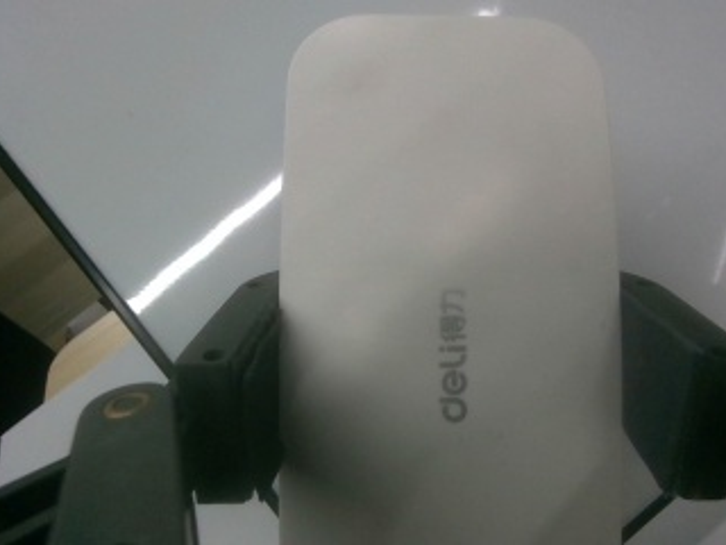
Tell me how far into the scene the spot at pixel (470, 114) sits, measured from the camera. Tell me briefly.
Estimated at 3.6 inches.
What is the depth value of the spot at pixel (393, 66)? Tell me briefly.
3.7 inches or so.
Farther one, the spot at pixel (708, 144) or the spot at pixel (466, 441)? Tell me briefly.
The spot at pixel (708, 144) is further away.
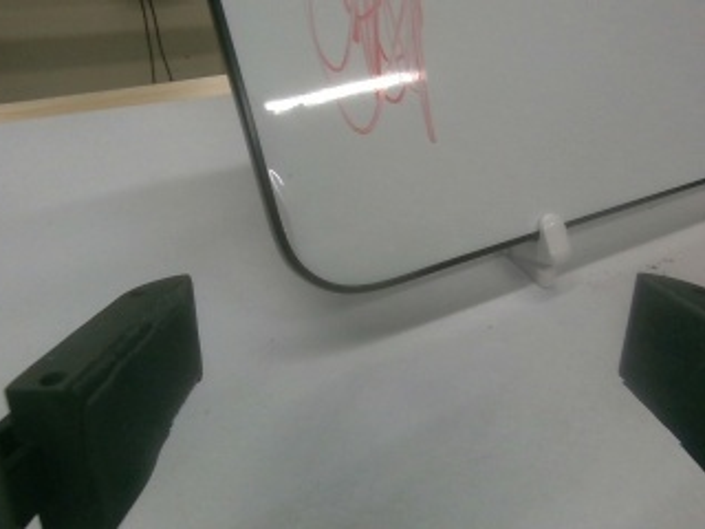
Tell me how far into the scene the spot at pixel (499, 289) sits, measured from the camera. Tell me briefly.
Estimated at 8.9 inches.
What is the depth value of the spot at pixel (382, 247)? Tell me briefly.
7.4 inches or so.
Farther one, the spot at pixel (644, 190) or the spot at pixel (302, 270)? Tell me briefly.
The spot at pixel (644, 190) is further away.
